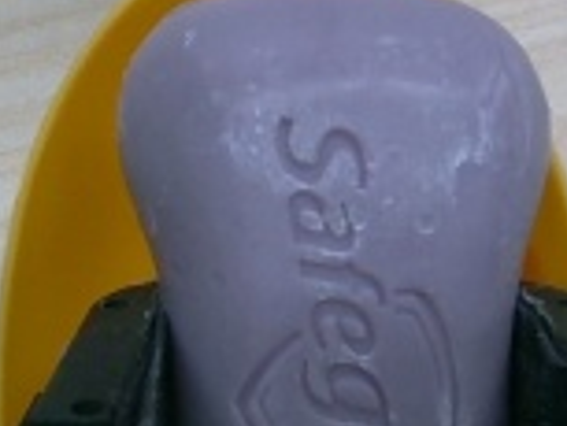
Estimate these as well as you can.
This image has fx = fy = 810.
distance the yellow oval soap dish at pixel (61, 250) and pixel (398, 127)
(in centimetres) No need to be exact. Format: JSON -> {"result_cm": 5}
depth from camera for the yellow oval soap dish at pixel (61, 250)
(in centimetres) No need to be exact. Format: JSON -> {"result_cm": 10}
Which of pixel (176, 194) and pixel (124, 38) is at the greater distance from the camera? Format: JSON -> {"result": "pixel (124, 38)"}
